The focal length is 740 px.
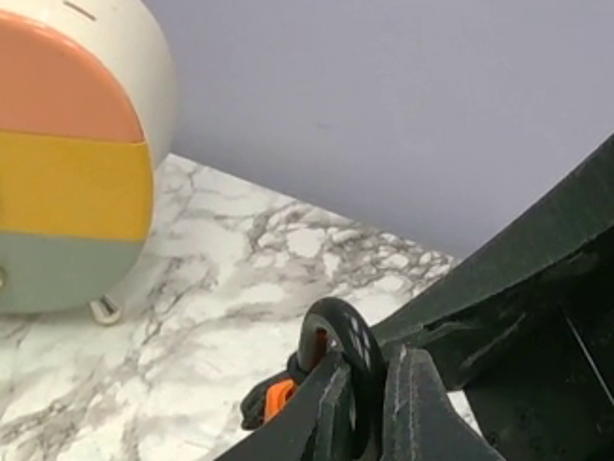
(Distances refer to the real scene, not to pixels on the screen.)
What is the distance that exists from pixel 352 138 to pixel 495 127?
0.544 ft

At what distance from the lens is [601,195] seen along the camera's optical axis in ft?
0.573

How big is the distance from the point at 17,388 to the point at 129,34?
0.896ft

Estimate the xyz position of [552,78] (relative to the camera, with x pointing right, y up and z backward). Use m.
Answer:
(0.239, 0.149, -0.706)

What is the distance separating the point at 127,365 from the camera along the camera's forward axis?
0.596 metres

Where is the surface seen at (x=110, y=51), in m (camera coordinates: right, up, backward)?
(-0.132, 0.121, -0.534)

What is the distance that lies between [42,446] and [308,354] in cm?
42.8

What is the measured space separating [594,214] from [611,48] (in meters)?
0.563

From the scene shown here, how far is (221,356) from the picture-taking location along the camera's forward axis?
61.8 centimetres

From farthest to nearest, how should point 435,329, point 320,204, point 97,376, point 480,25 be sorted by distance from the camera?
point 320,204, point 480,25, point 97,376, point 435,329

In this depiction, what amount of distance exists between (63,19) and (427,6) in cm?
36.0

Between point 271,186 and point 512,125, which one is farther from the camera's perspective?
point 271,186

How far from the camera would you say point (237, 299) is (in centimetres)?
68.2

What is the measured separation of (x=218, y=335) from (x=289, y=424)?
54.4cm

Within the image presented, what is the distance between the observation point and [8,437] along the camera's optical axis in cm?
52.6

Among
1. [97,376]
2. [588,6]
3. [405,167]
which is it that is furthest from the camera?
[405,167]

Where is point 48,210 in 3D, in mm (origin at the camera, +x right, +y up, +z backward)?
(-182, 13, -559)

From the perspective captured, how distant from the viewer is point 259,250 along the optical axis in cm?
75.5

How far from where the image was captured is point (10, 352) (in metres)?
0.597

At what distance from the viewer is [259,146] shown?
2.947ft

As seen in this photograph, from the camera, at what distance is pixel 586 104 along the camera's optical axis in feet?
2.292

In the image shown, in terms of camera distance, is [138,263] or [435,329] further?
[138,263]

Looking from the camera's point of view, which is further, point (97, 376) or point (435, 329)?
point (97, 376)
